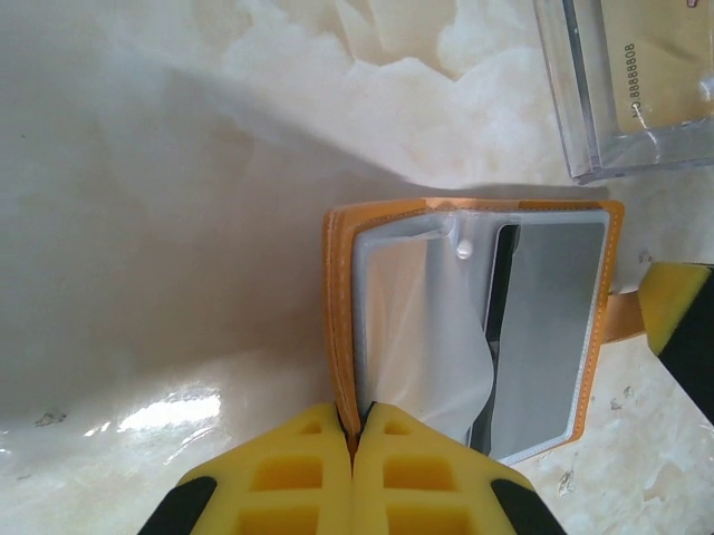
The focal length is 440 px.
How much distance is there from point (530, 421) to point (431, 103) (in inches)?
4.67

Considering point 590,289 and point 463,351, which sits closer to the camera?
point 463,351

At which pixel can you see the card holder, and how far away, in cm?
(413, 312), 11.5 cm

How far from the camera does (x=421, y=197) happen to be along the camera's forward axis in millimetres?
125

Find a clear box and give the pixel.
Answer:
(625, 100)

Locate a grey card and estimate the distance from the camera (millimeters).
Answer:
[548, 323], 154 millimeters

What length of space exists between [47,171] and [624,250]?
0.209m

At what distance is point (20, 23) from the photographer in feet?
0.257

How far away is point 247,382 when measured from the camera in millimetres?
116

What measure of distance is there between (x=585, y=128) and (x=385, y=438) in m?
0.142

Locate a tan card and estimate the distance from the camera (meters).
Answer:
(658, 56), 0.141 meters

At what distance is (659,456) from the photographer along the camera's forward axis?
0.847 feet

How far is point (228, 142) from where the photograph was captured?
3.95 inches

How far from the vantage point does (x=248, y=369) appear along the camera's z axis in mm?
115

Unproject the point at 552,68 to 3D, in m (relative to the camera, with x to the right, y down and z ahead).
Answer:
(0.068, -0.068, 0.146)

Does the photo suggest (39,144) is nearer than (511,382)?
Yes

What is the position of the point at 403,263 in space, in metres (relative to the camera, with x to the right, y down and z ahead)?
(0.014, -0.002, 0.111)

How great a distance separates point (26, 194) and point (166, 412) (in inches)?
2.27

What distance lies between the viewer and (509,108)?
14.0 cm

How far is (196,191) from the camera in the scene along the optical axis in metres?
0.099

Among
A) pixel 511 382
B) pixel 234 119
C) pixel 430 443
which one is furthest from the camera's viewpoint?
pixel 511 382
